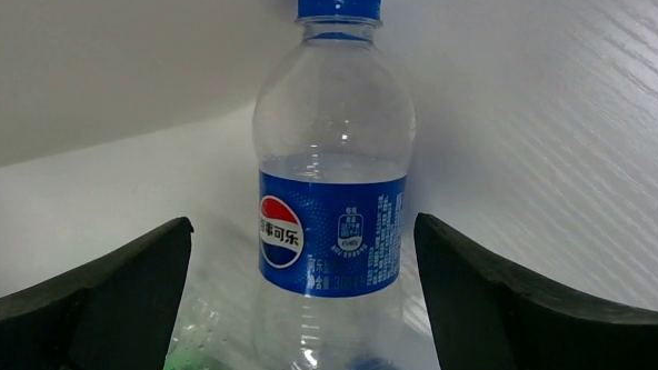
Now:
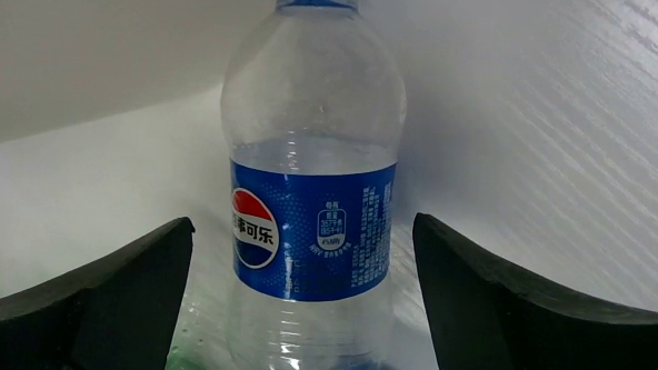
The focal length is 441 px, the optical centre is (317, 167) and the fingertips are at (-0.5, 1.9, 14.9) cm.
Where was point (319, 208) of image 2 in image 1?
[339, 213]
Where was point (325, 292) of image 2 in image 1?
[343, 289]
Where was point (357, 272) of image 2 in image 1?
[372, 272]
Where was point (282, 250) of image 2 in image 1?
[306, 250]
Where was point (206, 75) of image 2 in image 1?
[238, 99]
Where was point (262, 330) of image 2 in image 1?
[286, 324]
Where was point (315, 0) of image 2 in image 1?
[336, 34]
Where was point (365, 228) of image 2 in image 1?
[379, 232]
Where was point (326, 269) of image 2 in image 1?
[345, 268]
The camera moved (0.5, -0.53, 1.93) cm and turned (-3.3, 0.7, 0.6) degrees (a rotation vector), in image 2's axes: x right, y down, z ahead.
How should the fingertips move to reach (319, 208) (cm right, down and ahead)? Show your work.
In image 1: (339, 213)
Lens distortion: small
Without the rotation = (339, 213) rotated by (3.3, -0.7, -0.6) degrees = (334, 187)
Disparity in y = 187 - 208 = -21 px
Pixels from centre = 187 - 167 = 20 px
Depth = (focal length * move down - pixels from centre * move ahead) / disparity = (441 * (-0.53) - 20 * 1.93) / (-21) = (-233.73 - 38.6) / (-21) = -272.33 / (-21) = 13.0 cm
Right of the camera = (x - centre x) * depth / focal length = (319 - 317) * 13.0 / 441 = 0.1 cm
Down from the camera = (y - centre y) * depth / focal length = (208 - 167) * 13.0 / 441 = 1.2 cm
From the fingertips = (right, down, depth) - fingertips = (0.1, 1.2, 13.0) - (-0.5, 1.9, 14.9) = (0.6, -0.7, -1.9) cm
Between the fingers? no
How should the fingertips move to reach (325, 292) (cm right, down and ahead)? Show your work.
In image 1: (343, 289)
Lens distortion: small
Without the rotation = (343, 289) rotated by (3.3, -0.7, -0.6) degrees = (338, 262)
Disparity in y = 262 - 292 = -30 px
Pixels from centre = 262 - 167 = 95 px
Depth = (focal length * move down - pixels from centre * move ahead) / disparity = (441 * (-0.53) - 95 * 1.93) / (-30) = (-233.73 - 183.35) / (-30) = -417.08 / (-30) = 13.9 cm
Right of the camera = (x - centre x) * depth / focal length = (325 - 317) * 13.9 / 441 = 0.3 cm
Down from the camera = (y - centre y) * depth / focal length = (292 - 167) * 13.9 / 441 = 3.9 cm
From the fingertips = (right, down, depth) - fingertips = (0.3, 3.9, 13.9) - (-0.5, 1.9, 14.9) = (0.8, 2.0, -1.0) cm
Between the fingers? yes
